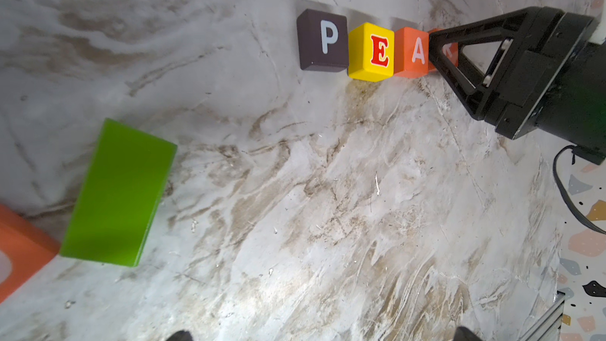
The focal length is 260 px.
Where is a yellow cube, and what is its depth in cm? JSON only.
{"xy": [371, 40], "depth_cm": 17.0}
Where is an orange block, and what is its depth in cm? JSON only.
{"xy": [412, 64], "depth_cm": 19.8}
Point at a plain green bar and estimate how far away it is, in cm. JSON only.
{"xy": [114, 210], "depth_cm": 11.7}
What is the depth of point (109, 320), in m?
0.13
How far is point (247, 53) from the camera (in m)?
0.15
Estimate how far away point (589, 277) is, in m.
0.50
